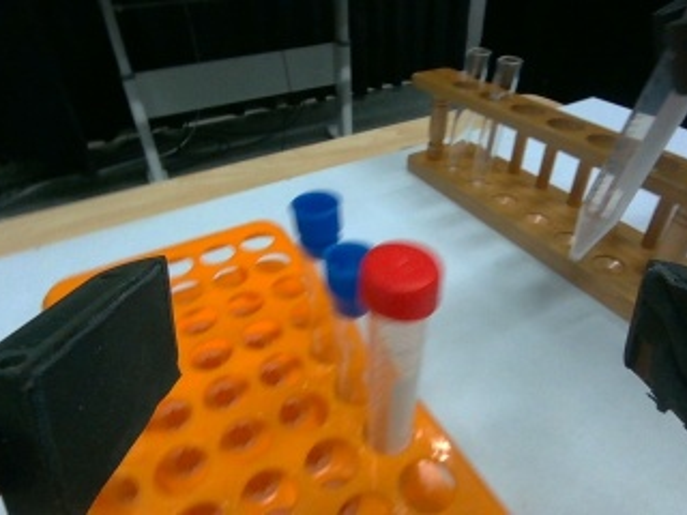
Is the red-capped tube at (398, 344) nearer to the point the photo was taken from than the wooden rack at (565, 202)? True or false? True
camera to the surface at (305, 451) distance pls ~0.159 meters
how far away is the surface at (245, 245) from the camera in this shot ~0.283 meters
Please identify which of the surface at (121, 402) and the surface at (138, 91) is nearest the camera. The surface at (121, 402)
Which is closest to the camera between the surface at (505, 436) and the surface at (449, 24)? The surface at (505, 436)
